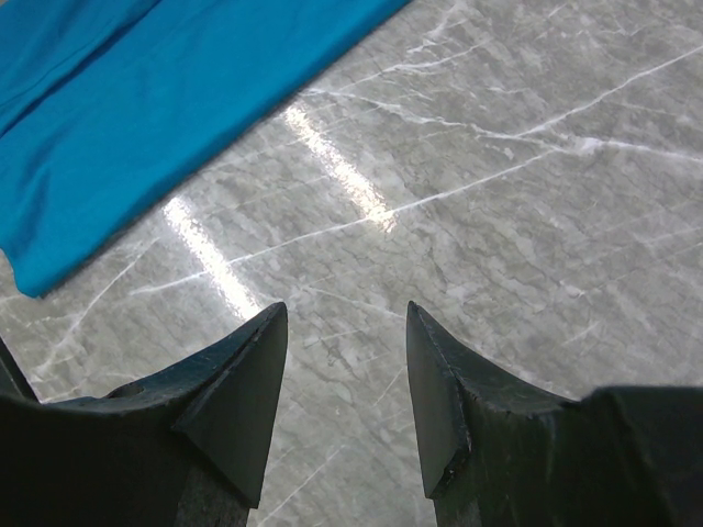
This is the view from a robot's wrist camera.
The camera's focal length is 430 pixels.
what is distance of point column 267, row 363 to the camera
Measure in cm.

12 cm

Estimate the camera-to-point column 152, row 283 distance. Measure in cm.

33 cm

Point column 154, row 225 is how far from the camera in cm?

33 cm

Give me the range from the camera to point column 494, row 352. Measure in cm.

29 cm

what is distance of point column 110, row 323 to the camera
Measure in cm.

33 cm

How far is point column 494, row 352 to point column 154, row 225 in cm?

27 cm

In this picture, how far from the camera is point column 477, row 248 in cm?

30 cm

